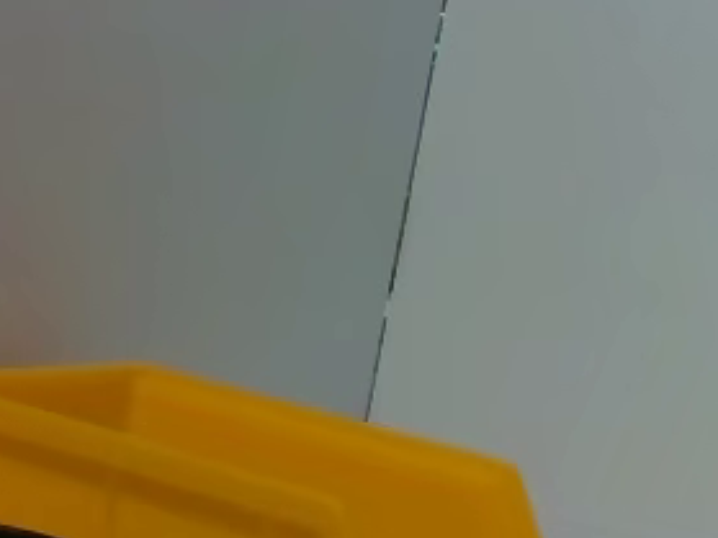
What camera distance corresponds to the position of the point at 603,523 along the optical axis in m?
0.899

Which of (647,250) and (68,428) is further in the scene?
(647,250)

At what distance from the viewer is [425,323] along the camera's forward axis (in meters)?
0.943

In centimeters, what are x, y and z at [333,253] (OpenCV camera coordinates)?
(-1.4, -0.9, 87.7)

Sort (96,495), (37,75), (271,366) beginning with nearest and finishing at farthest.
(96,495), (37,75), (271,366)

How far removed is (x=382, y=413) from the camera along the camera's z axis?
3.130 feet

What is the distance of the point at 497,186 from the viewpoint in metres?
0.928

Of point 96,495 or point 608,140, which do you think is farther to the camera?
point 608,140

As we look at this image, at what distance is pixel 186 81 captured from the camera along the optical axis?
71.6 cm

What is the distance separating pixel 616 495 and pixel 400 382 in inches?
5.79

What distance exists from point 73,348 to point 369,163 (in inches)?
10.69

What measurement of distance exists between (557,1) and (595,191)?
0.374ft

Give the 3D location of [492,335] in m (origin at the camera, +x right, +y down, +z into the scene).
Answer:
(0.079, 0.040, 0.927)

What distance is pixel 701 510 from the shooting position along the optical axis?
2.878 ft

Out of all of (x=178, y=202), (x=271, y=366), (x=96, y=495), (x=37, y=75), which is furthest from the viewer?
(x=271, y=366)

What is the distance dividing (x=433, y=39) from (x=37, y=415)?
1.559ft

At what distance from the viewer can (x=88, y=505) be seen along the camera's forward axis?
524 millimetres

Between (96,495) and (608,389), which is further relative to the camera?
(608,389)

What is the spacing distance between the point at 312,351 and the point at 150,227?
19.0 centimetres

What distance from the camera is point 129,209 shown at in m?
0.695

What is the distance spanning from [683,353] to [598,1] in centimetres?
20.9

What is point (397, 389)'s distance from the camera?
0.950 metres

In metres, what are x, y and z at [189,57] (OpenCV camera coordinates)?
(-0.077, -0.096, 0.714)
